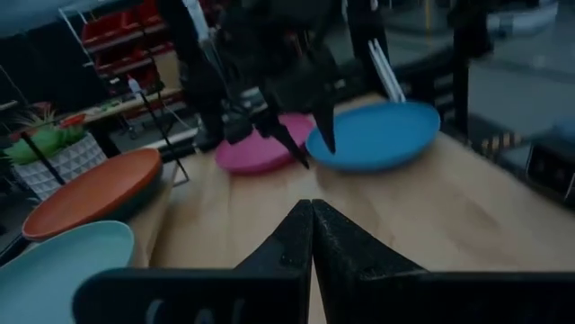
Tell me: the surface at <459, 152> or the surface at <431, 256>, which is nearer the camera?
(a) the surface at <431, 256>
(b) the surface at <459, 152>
a
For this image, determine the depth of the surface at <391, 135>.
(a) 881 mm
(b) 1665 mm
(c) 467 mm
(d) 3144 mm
c
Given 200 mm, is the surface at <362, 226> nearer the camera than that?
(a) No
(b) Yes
a
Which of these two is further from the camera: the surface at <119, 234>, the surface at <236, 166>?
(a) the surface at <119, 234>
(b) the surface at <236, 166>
b
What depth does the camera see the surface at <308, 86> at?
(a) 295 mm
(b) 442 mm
a
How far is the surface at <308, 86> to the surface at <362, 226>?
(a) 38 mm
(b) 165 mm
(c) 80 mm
b
